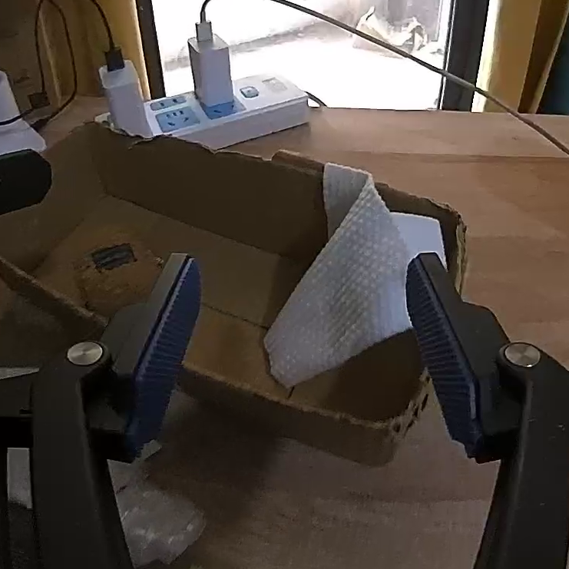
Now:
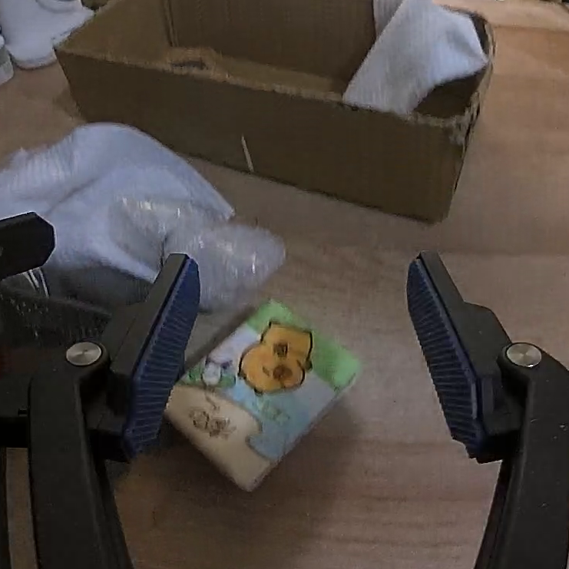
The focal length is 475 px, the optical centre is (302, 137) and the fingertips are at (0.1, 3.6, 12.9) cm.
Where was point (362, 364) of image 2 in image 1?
out of view
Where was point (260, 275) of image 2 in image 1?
[177, 551]
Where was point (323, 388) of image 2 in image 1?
out of view
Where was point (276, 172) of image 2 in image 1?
[204, 402]
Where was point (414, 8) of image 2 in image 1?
[367, 223]
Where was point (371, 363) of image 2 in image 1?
out of view
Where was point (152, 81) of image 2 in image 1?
[67, 311]
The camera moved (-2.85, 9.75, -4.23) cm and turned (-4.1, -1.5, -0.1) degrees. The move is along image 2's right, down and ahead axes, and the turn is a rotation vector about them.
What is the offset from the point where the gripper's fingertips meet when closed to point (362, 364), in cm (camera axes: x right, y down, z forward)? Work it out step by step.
In image 1: out of view, so can't triangulate
Depth: about 17.9 cm
Right of the camera: about 2.5 cm
Down from the camera: about 9.4 cm
From the fingertips = (right, down, depth) - fingertips = (2.5, 9.4, 17.9) - (0.1, 3.6, 12.9) = (2.4, 5.8, 5.0) cm
Between the fingers? no
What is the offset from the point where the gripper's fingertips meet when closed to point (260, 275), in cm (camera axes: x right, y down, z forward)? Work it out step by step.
In image 1: (177, 551)
Lens distortion: too large to triangulate
Depth: about 18.2 cm
Right of the camera = (x - centre x) * depth / focal length = (260 - 302) * 18.2 / 475 = -1.6 cm
Down from the camera = (y - centre y) * depth / focal length = (275 - 137) * 18.2 / 475 = 5.3 cm
From the fingertips = (right, down, depth) - fingertips = (-1.6, 5.3, 18.2) - (0.1, 3.6, 12.9) = (-1.7, 1.7, 5.3) cm
Between the fingers? no
